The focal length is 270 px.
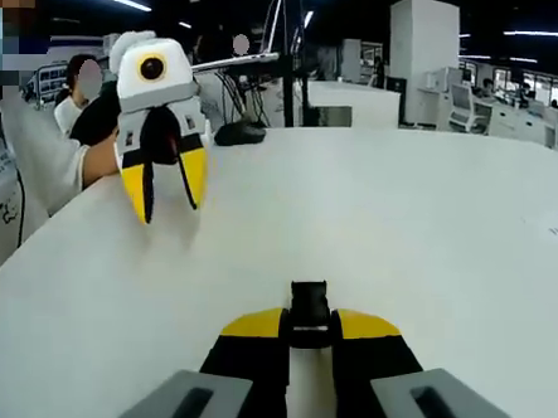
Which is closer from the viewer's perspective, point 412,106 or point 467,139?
point 467,139

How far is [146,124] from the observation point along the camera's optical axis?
0.23 m

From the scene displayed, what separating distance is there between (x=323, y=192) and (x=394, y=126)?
1978 mm

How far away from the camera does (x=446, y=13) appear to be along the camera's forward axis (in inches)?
123.49

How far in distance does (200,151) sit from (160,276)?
0.10m

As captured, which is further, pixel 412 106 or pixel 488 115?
pixel 412 106

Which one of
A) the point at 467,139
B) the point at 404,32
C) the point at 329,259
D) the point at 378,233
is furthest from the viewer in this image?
the point at 404,32

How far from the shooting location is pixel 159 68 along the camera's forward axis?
207 millimetres

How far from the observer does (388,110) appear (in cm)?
188.8

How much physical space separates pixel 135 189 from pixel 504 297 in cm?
28.6

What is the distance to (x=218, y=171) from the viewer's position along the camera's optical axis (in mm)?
375

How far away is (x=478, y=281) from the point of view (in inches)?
5.89

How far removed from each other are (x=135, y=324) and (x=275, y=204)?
181mm

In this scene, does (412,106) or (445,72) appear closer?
(445,72)

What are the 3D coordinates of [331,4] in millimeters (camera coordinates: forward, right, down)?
(4117, 926, -4125)

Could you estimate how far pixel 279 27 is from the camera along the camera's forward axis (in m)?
0.65

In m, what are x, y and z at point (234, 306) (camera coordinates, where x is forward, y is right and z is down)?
(0.160, -0.029, 0.062)

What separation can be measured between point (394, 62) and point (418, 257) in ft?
17.23

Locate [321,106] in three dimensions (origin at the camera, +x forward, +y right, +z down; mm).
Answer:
(1930, 319, -795)

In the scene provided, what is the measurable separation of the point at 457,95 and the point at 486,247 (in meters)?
3.52

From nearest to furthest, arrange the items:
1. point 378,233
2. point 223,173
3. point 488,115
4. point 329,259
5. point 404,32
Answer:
point 329,259, point 378,233, point 223,173, point 488,115, point 404,32

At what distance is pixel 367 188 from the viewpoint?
0.990 ft

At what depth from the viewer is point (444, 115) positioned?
10.234 feet
